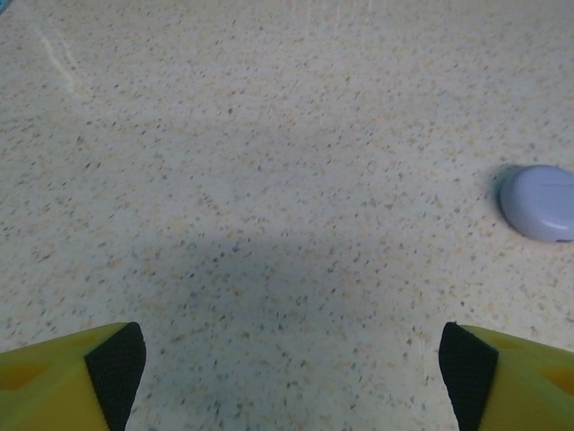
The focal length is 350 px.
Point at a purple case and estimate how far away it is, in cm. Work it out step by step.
Location: (541, 202)
Endpoints: (534, 165), (534, 239)
Span in pixels = 239 - 165 = 74 px
True span ~ 4.4 cm
Depth = focal length * true span / span in pixels = 350 * 4.4 / 74 = 20.8 cm
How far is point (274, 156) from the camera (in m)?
0.231
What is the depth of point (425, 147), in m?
0.236
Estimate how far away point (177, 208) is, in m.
0.209
